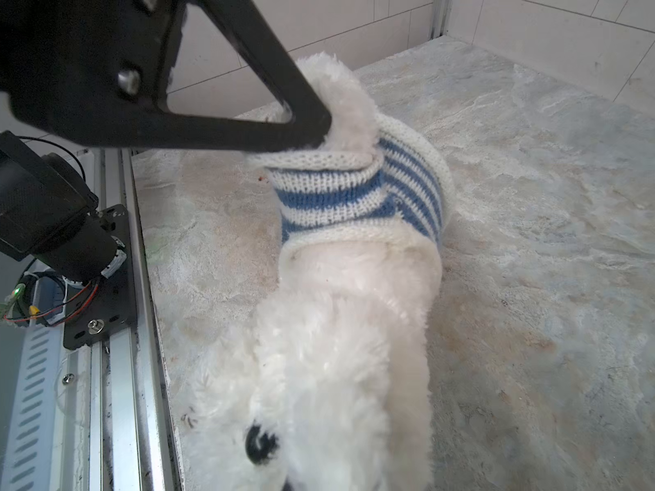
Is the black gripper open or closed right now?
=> It's hard to tell, since only part of it is clearly visible.
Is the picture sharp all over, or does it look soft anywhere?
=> It looks a little soft and hazy overall, though the main objects are still easy to make out.
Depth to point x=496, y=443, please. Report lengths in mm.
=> 202
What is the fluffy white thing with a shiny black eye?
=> It is a white plush stuffed animal wearing a striped knit garment.
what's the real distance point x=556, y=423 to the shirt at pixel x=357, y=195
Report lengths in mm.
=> 240
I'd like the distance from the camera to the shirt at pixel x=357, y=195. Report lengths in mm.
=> 116
